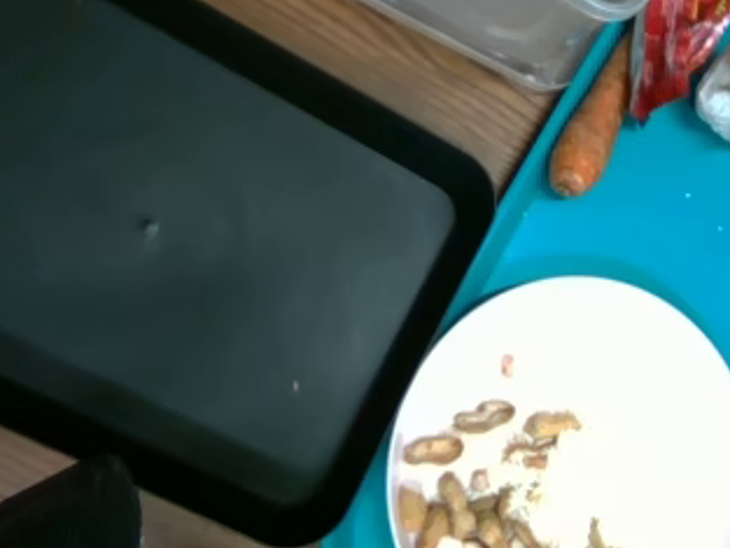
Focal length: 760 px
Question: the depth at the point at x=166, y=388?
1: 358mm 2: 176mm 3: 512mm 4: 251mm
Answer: 1: 358mm

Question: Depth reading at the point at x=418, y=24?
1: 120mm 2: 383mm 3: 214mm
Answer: 2: 383mm

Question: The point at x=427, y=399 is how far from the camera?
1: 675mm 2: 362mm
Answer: 2: 362mm

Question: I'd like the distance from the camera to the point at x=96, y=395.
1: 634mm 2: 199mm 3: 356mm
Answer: 3: 356mm

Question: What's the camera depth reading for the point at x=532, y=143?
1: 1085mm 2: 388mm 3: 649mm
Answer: 2: 388mm

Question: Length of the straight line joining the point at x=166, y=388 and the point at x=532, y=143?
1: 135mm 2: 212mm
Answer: 2: 212mm

